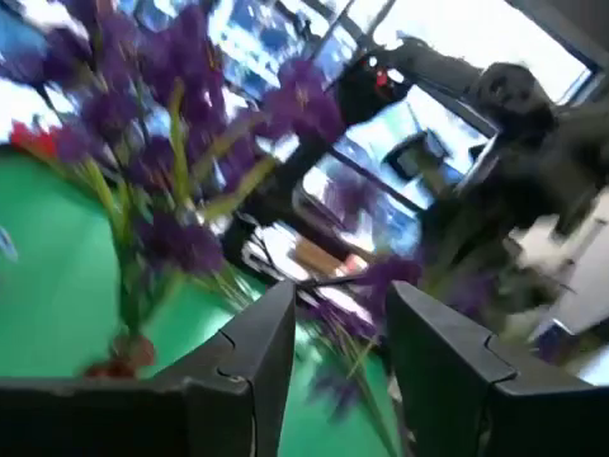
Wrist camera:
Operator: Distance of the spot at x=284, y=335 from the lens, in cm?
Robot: Around 8.5 centimeters
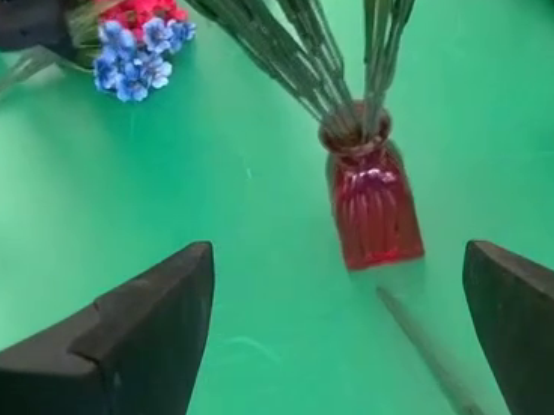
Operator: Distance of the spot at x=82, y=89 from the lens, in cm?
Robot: Around 52.6 centimeters
